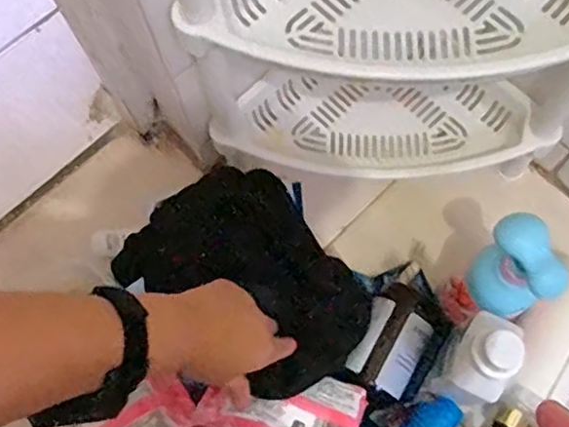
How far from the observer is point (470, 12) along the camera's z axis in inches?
22.38

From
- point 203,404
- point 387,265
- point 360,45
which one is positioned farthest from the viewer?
point 387,265

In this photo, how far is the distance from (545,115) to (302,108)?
27.5 centimetres

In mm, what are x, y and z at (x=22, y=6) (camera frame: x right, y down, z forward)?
(-517, -409, 1245)

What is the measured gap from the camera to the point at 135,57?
2.262ft

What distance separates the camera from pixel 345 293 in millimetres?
706

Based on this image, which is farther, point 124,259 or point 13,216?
point 13,216

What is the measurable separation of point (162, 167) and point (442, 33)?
0.43m

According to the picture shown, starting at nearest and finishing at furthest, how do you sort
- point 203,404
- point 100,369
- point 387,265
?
point 100,369 → point 203,404 → point 387,265

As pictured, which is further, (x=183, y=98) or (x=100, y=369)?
(x=183, y=98)

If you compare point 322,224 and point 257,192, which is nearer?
point 257,192

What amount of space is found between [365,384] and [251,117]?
327mm

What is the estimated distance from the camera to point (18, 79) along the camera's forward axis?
89.5cm

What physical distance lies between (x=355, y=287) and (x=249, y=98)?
0.812ft

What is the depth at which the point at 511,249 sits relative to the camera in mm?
555

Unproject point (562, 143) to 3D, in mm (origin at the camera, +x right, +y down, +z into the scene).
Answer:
(320, -80, 735)

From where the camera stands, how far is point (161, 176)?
84.5 centimetres

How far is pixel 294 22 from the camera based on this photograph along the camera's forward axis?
22.31 inches

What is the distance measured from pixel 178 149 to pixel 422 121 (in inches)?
12.49

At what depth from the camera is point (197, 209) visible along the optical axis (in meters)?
0.71

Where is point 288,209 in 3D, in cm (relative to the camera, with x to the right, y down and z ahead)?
(0.5, -0.5, 71.6)

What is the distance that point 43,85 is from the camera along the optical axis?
89.6cm

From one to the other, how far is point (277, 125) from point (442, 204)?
232mm
